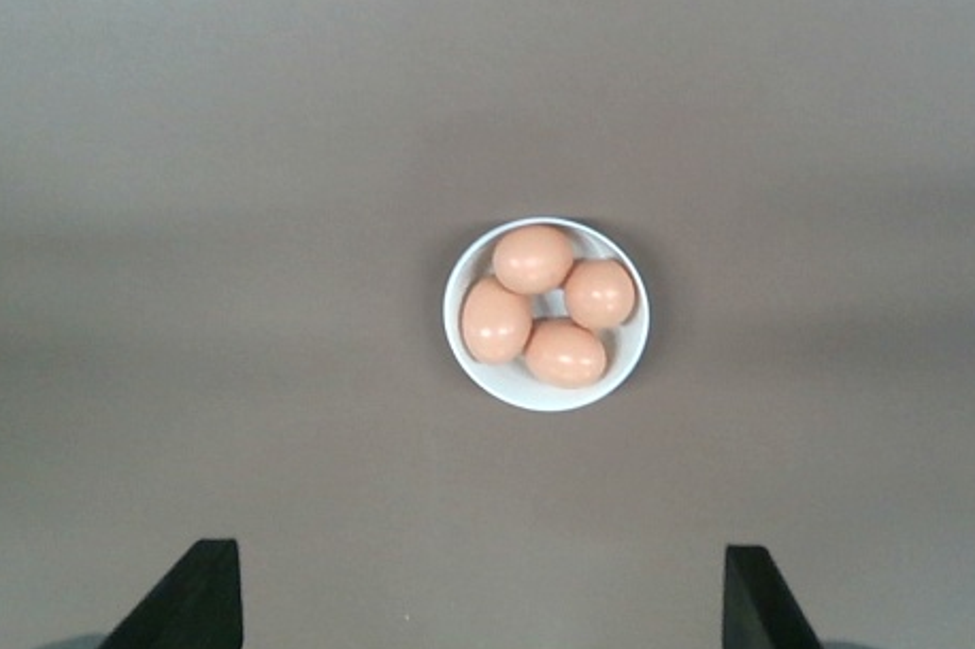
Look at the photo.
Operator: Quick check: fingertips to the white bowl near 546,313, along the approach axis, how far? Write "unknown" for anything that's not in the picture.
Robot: about 35.0 centimeters
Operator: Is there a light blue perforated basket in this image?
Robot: no
